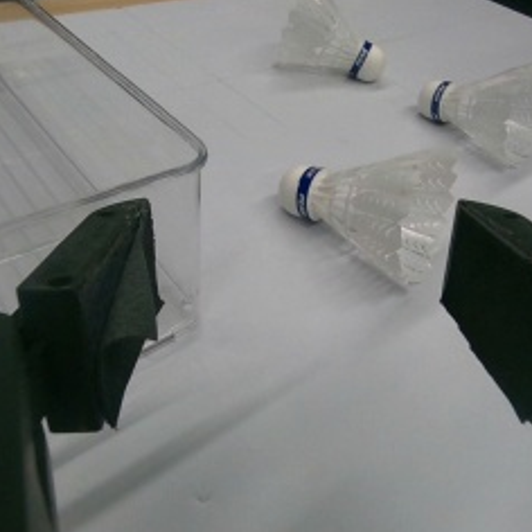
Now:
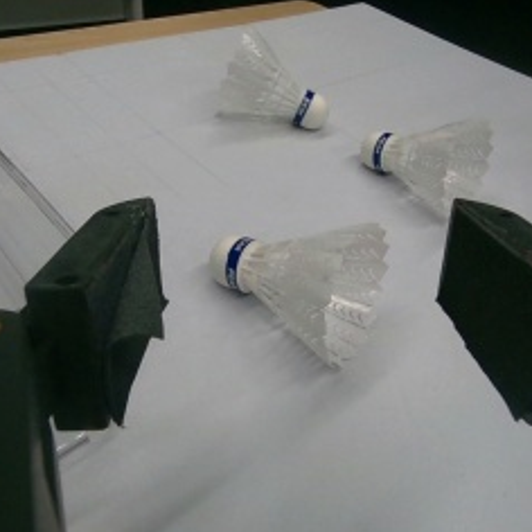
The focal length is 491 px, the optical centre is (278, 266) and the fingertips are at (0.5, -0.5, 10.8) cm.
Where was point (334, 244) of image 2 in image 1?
[401, 174]
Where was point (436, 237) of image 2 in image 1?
[493, 184]
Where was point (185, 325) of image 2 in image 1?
[257, 247]
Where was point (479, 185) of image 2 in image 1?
out of view
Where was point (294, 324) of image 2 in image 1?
[362, 250]
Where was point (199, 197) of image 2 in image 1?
[262, 137]
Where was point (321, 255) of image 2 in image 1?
[387, 186]
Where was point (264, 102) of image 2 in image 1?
[322, 54]
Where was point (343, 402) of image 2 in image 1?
[411, 321]
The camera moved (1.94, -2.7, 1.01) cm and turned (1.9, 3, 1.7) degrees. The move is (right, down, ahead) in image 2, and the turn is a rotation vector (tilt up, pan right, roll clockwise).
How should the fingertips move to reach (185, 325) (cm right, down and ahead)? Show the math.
In image 1: (257, 247)
Lens distortion: small
With the camera's turn undone = (257, 247) rotated by (-1.9, -3, -1.7) degrees = (231, 264)
Shift in y = 264 − 325 = -61 px
Pixels from centre = 264 − 266 = -2 px
Depth = (focal length × move down − pixels from centre × move ahead) ÷ shift = (491 × (-2.7) − (-2) × 1.01) ÷ (-61) = (-1325.7 − (-2.02)) ÷ (-61) = -1323.68 ÷ (-61) = 21.7 cm
Right of the camera = (x − centre x) × depth ÷ focal length = (185 − 278) × 21.7 ÷ 491 = -4.1 cm
Down from the camera = (y − centre y) × depth ÷ focal length = (325 − 266) × 21.7 ÷ 491 = 2.6 cm
From the fingertips = (right, down, depth) − fingertips = (-4.1, 2.6, 21.7) − (0.5, -0.5, 10.8) = (-4.6, 3.1, 10.9) cm
Between the fingers? no
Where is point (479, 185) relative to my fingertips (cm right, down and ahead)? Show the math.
In image 1: out of view, so can't triangulate
Depth by eye ≈ 32.9 cm
Right of the camera = (x − centre x) × depth ÷ focal length = (479 − 278) × 32.9 ÷ 491 = 13.5 cm
Down from the camera = (y − centre y) × depth ÷ focal length = (185 − 266) × 32.9 ÷ 491 = -5.4 cm
From the fingertips = (right, down, depth) − fingertips = (13.5, -5.4, 32.9) − (0.5, -0.5, 10.8) = (13.0, -4.9, 22.1) cm
Between the fingers? no
